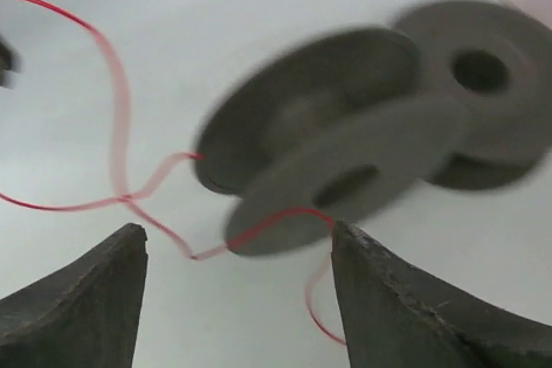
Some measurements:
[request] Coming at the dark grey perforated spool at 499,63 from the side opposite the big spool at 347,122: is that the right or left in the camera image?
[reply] right
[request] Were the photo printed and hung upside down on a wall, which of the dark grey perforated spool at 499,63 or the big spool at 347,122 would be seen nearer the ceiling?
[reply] the big spool
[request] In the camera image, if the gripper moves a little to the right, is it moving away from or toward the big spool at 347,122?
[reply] toward
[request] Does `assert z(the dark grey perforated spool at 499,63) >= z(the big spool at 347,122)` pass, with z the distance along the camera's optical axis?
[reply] yes
